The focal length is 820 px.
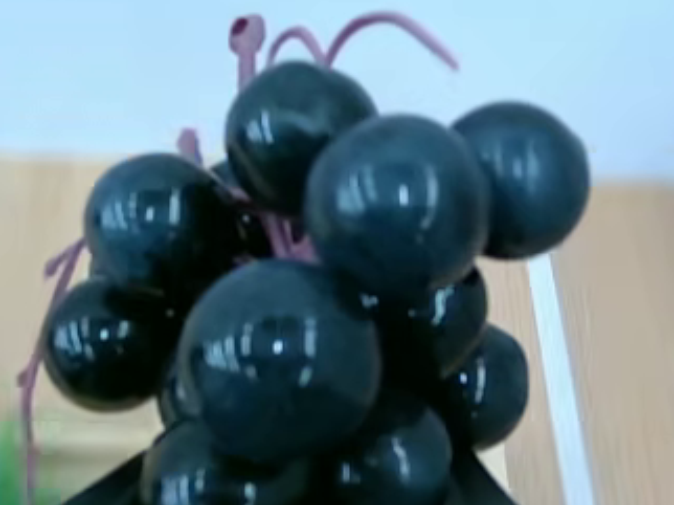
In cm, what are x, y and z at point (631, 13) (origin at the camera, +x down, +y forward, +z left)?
(-12.7, 42.2, -15.6)

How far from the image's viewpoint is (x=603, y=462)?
410mm

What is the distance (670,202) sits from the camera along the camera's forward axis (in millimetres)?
516

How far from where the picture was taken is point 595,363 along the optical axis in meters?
0.44

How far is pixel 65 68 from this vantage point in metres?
0.46

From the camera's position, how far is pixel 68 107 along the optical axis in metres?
0.48

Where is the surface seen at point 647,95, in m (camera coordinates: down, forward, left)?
(-0.093, 0.470, -0.184)

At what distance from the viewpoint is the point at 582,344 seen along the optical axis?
45.1cm

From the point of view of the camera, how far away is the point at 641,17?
0.42 meters

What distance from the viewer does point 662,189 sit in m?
0.52

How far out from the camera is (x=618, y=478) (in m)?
0.40
